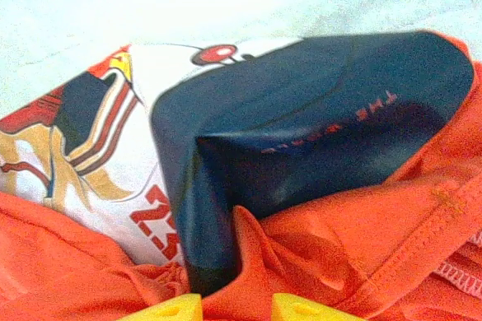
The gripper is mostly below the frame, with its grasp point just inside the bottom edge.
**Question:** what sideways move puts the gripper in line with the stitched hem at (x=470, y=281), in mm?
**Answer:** Should be 92 mm right.

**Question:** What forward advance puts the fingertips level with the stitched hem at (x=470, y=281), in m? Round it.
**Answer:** 0.03 m along the approach axis.

